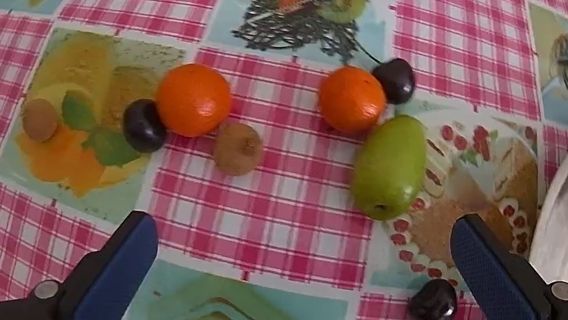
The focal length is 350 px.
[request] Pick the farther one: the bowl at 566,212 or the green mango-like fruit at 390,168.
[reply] the bowl
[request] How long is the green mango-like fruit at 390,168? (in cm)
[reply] I make the green mango-like fruit at 390,168 about 5.4 cm.
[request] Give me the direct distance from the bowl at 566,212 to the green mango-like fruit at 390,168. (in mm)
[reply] ~150 mm
